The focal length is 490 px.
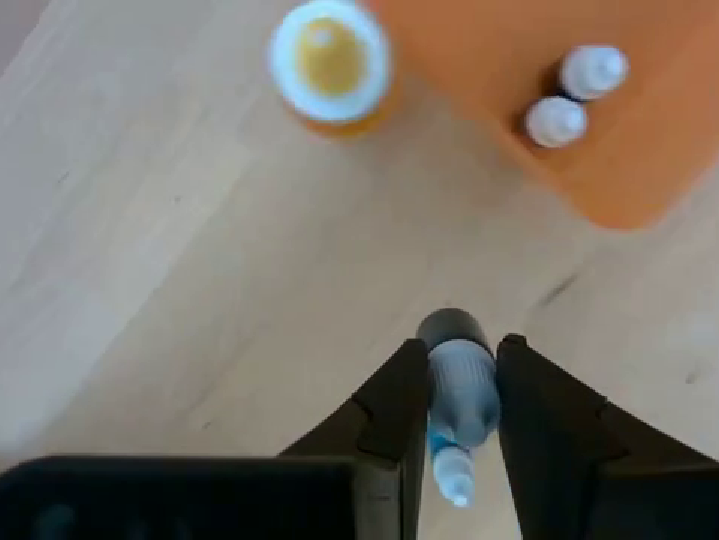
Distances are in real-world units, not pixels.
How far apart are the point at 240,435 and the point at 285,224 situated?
0.11 metres

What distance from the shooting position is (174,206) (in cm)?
21.5

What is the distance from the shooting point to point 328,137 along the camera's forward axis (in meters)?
0.20

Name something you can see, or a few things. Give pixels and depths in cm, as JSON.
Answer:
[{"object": "small blue-tinted food coloring bottle", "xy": [459, 393], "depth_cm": 8.9}, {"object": "tray", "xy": [703, 90], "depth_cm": 19.4}]

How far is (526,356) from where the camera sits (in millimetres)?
87

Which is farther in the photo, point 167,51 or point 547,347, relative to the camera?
point 547,347

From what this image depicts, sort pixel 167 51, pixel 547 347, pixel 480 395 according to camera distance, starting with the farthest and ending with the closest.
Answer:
pixel 547 347 → pixel 167 51 → pixel 480 395

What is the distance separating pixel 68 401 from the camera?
0.792 ft

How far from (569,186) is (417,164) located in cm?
6.9

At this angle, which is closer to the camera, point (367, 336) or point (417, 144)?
point (417, 144)

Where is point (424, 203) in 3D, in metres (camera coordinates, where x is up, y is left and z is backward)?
(0.029, -0.029, -0.211)

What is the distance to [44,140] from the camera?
210 millimetres

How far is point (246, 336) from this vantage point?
0.23 m

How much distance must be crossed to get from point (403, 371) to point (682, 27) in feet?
0.66

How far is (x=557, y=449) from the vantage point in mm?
59

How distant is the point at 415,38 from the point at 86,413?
0.23 meters

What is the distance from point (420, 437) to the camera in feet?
0.25

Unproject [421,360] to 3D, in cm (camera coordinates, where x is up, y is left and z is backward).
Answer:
(-1.7, -1.2, -8.9)
